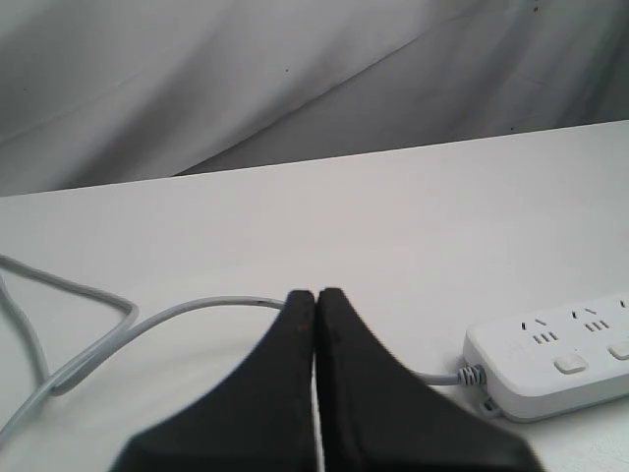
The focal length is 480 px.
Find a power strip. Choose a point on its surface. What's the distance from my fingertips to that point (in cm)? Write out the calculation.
Where the fingertips would meet: at (319, 343), depth ≈ 12.0 cm
Power strip: at (555, 361), depth ≈ 31.7 cm
Ahead = object depth − fingertip depth = 31.7 − 12.0 = 19.7 cm
Right of the fingertips ≈ 15.6 cm
Down from the fingertips ≈ 6.4 cm
Distance = √(ahead² + right² + down²) = √(19.7² + 15.6² + 6.4²) = 25.9 cm
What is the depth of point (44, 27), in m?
0.726
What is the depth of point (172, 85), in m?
0.823
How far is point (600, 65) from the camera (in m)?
1.092
